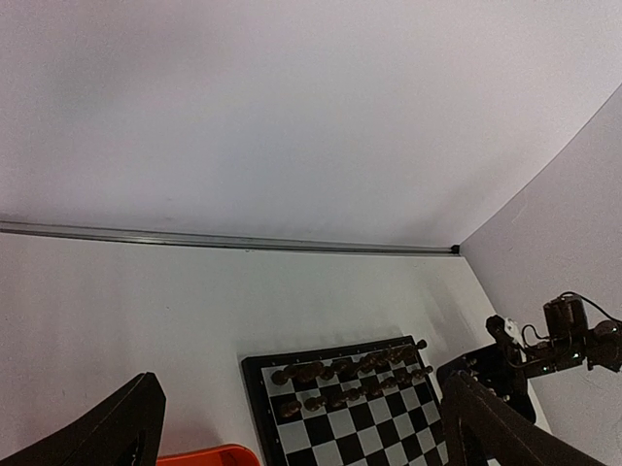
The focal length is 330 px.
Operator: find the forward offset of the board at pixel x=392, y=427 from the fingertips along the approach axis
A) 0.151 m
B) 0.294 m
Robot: A) 0.151 m
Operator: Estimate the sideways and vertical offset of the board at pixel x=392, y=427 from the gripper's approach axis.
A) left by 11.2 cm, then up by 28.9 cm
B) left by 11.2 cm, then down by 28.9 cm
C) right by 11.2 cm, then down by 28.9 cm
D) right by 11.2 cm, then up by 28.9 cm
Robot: C) right by 11.2 cm, then down by 28.9 cm
